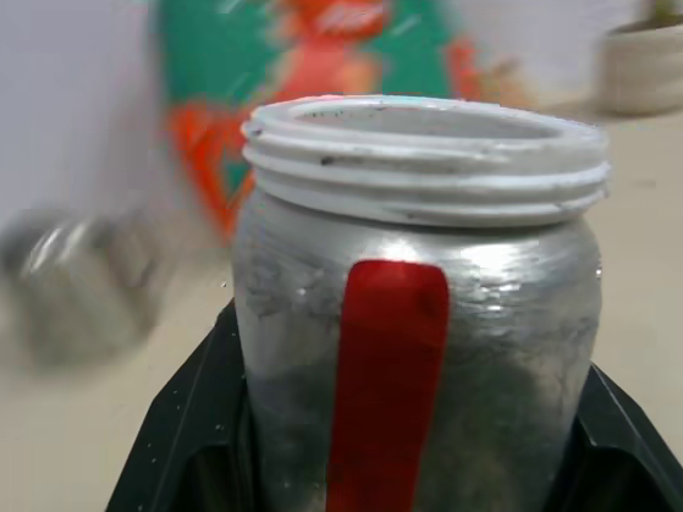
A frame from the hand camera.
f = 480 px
**Question:** The spot at (308, 11) farther than the spot at (202, 380) by?
**Answer:** 302 mm

**Question:** nearer the camera? the spot at (258, 83) or the spot at (347, 103)
**Answer:** The spot at (347, 103)

**Question:** Compare the depth of the spot at (138, 258) and the spot at (552, 473); which is closer to the camera?
**Answer:** The spot at (552, 473)

**Question:** How far does the spot at (347, 103) sit from the spot at (308, 11)?
**Answer:** 332 mm

**Question:** Could you tell me how far apart the spot at (138, 258) and the spot at (202, 380) really are?
**Answer:** 273 mm

**Question:** How far away from the viewer does the spot at (346, 104) sit?
**Answer:** 78 mm

